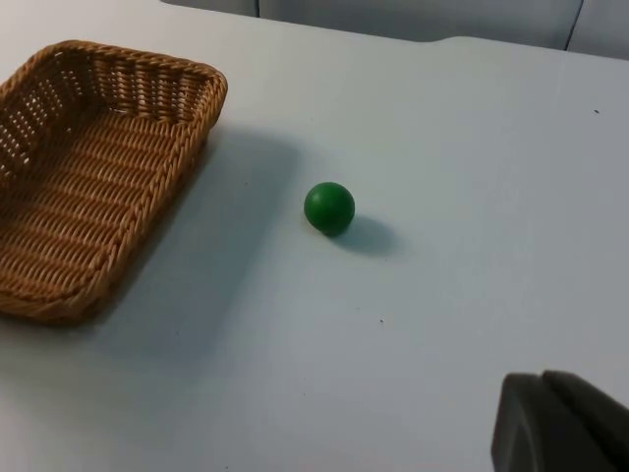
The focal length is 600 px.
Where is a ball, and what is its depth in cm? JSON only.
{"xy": [327, 208], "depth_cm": 48.6}
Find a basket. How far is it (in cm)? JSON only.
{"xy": [185, 137], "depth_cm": 51.5}
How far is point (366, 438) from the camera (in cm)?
39.4
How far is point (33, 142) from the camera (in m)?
0.567
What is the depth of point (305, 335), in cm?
44.6
